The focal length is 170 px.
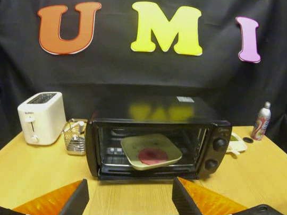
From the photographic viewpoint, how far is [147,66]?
2.426ft

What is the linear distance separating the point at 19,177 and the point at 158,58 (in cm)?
73.1

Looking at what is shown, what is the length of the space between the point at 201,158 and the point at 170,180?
10.3cm

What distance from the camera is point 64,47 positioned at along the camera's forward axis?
66.8 cm

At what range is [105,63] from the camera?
0.717 meters

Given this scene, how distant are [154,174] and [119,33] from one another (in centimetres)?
64.8

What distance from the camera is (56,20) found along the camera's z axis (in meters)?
0.616

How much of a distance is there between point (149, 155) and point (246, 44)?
0.813m

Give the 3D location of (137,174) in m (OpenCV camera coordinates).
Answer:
(-0.013, 0.178, 0.371)

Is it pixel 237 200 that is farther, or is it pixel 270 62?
pixel 270 62

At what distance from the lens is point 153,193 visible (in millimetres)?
344

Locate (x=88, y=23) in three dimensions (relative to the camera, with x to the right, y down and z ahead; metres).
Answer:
(-0.243, -0.436, 0.649)

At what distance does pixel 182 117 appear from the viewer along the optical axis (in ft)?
1.167

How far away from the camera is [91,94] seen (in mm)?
746

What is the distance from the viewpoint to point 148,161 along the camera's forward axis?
1.240 ft

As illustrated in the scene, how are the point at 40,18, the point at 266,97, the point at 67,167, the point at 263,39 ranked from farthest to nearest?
the point at 266,97, the point at 263,39, the point at 40,18, the point at 67,167

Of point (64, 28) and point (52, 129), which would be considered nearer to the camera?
point (52, 129)

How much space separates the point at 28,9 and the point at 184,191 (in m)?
0.972

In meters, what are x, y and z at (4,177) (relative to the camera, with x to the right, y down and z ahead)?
(-0.376, 0.212, 0.306)

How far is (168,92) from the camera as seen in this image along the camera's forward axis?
779 millimetres

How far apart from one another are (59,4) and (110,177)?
84.0 cm

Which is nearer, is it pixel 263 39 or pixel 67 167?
pixel 67 167

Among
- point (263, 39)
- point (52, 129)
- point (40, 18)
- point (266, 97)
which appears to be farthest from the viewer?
point (266, 97)
